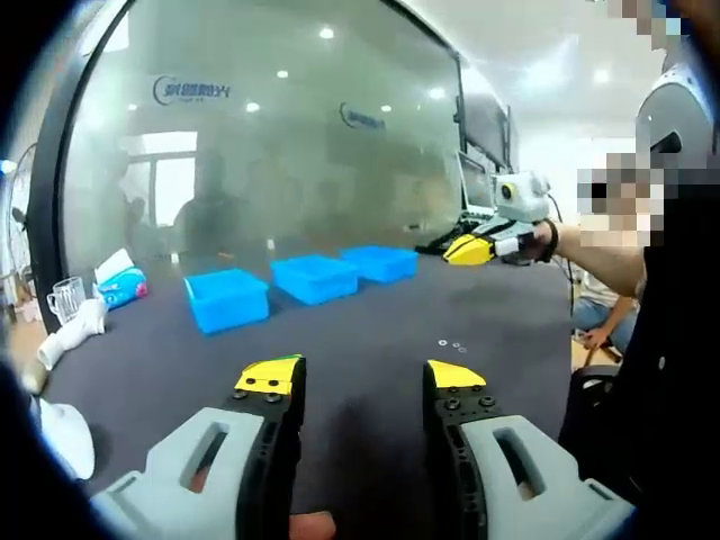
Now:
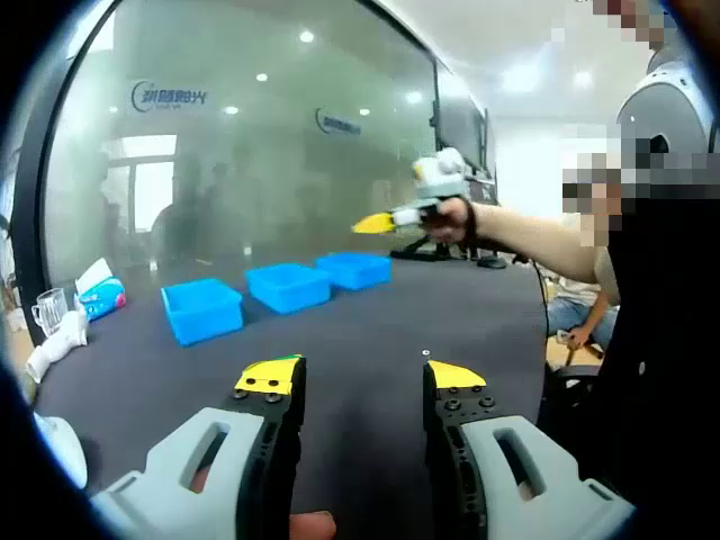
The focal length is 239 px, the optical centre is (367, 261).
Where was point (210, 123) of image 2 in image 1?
[233, 118]
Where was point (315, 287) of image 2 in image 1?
[343, 279]
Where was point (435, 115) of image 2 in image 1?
[459, 111]
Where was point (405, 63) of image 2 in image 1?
[428, 59]
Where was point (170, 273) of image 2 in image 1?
[193, 264]
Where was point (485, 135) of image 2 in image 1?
[508, 132]
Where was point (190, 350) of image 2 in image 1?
[213, 339]
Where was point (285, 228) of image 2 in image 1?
[309, 222]
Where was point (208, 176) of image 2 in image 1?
[231, 170]
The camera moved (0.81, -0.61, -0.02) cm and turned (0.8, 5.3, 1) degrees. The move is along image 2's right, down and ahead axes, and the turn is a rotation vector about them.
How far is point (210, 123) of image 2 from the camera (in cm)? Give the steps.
In image 1: (233, 118)
Lens distortion: too large to triangulate
Estimated depth ~ 46.9 cm
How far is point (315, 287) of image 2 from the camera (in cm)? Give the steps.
In image 1: (343, 279)
Lens distortion: small
With the camera's turn undone = (343, 279) rotated by (-0.8, -5.3, -1) degrees = (321, 283)
Parallax in x = 321 - 315 = 6 px, too small to triangulate
Estimated depth ~ 42.1 cm
